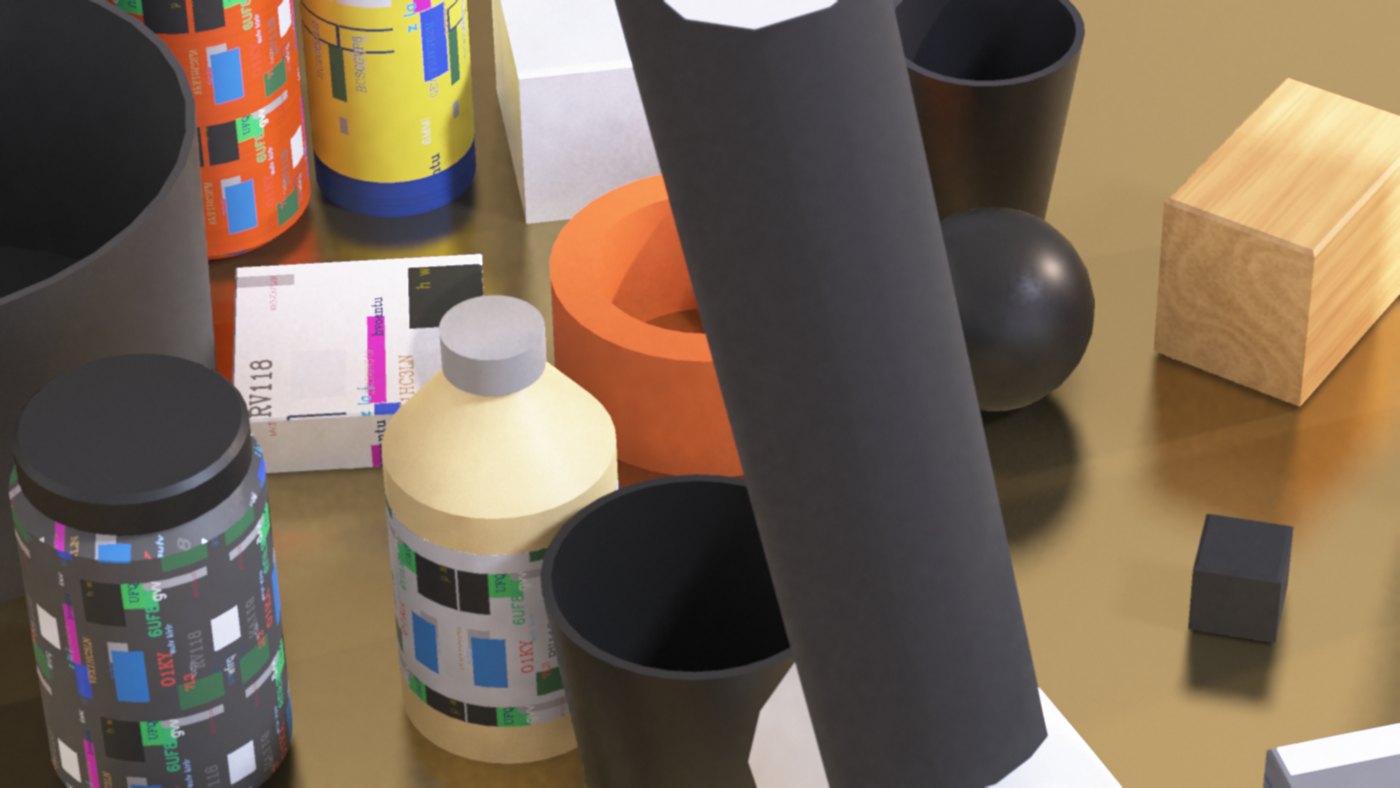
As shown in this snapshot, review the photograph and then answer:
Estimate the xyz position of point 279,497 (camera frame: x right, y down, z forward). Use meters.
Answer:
(-0.136, 0.033, 1.305)

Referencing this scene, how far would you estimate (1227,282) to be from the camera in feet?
4.328

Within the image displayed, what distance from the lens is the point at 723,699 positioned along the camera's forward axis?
109.7cm

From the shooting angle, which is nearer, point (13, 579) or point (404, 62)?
point (13, 579)

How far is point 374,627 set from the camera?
4.118 ft

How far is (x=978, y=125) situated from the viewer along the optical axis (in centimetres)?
135.6

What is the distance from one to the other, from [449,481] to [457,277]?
0.218 metres

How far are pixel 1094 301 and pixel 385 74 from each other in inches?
10.17

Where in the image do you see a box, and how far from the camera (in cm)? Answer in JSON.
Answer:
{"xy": [339, 351], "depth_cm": 132.6}

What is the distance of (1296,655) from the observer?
4.064 ft

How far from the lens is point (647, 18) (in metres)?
0.806

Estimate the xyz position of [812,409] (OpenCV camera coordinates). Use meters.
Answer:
(0.024, 0.003, 0.872)

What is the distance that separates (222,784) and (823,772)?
25.4 cm

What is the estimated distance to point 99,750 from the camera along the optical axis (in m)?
1.169

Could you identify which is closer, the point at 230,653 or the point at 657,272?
the point at 230,653

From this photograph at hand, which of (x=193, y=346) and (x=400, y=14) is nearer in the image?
(x=193, y=346)

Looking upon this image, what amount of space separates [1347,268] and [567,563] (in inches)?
12.64

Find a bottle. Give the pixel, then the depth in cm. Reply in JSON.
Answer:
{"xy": [488, 531], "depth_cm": 115.0}

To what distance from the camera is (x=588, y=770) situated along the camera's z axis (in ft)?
3.771
